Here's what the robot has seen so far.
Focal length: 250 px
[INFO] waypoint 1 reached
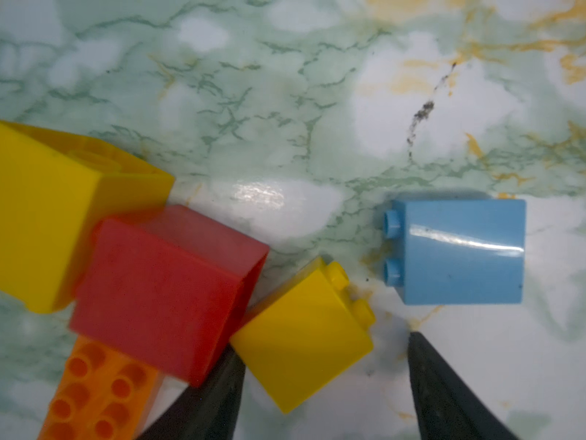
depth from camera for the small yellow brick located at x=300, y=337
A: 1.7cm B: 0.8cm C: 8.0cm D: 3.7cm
C
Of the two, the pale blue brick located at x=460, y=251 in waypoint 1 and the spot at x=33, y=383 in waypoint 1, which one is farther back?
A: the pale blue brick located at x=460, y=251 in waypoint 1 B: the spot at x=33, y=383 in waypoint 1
B
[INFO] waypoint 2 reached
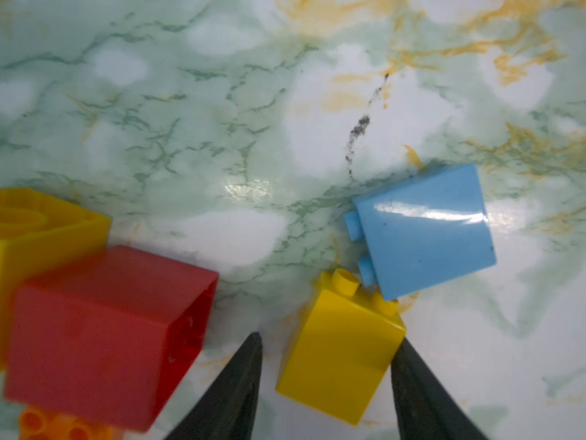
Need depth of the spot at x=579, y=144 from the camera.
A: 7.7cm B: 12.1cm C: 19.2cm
A
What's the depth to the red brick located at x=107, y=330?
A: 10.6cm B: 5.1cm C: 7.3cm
C
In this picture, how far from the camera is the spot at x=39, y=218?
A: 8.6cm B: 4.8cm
A
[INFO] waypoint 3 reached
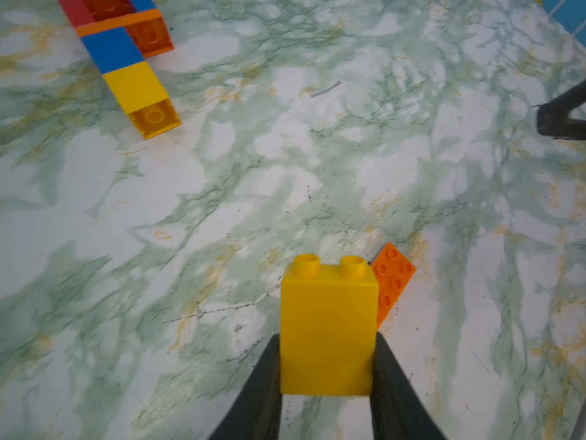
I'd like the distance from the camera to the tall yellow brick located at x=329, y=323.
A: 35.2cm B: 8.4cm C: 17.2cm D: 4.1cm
B
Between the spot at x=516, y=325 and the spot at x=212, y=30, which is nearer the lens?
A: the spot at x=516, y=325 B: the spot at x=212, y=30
A
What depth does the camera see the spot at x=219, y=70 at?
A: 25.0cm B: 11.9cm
A
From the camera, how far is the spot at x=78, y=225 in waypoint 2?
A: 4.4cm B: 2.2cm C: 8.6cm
C
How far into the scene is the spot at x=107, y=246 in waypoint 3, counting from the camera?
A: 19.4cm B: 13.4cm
A
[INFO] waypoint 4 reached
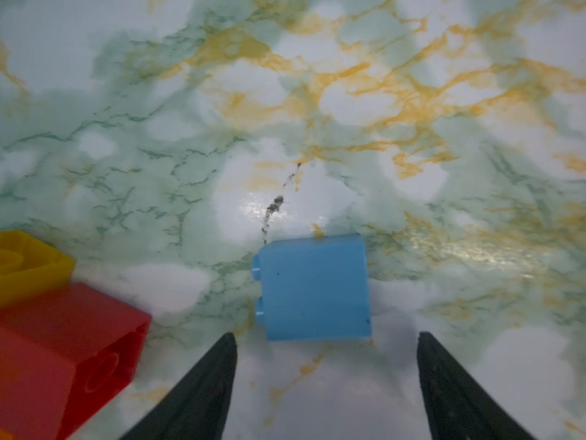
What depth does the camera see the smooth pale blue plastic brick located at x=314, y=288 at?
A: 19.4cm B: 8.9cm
B
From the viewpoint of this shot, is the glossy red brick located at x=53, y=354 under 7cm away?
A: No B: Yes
A
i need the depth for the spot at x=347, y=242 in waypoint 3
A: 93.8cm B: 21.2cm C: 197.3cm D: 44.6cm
B
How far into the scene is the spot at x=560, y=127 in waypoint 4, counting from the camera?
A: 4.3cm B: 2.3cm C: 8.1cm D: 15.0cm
C
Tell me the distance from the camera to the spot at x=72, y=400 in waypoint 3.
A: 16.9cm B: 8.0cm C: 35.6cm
A
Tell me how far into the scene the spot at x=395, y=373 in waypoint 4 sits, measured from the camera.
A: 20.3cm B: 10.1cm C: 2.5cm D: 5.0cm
B
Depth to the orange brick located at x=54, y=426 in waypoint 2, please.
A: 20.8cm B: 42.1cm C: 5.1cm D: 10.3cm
D
